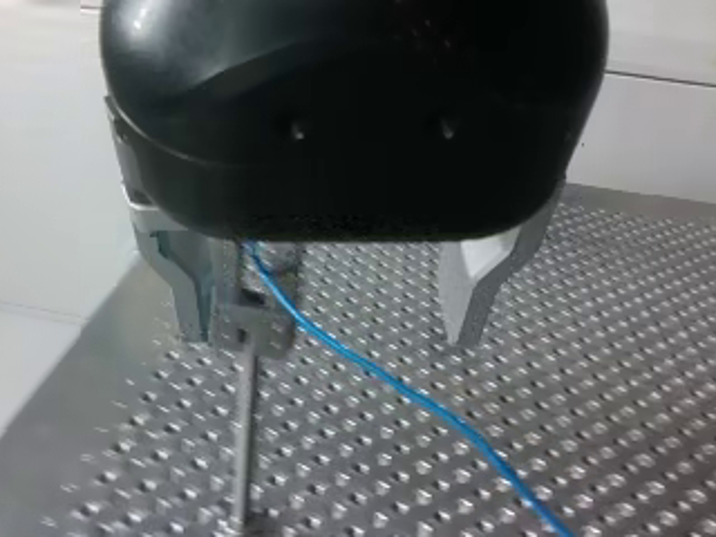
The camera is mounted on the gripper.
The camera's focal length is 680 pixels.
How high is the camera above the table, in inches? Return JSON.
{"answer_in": 10.2}
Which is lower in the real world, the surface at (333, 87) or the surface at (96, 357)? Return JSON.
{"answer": "surface at (96, 357)"}
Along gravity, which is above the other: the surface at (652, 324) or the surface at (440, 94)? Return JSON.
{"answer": "surface at (440, 94)"}
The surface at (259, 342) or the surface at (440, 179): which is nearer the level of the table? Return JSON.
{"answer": "surface at (259, 342)"}
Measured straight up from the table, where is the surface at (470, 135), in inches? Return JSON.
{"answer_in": 9.2}
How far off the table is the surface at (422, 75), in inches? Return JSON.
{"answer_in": 9.5}
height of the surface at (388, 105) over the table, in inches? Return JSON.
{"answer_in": 9.3}
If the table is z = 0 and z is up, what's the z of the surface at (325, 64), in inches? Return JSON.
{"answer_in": 9.5}
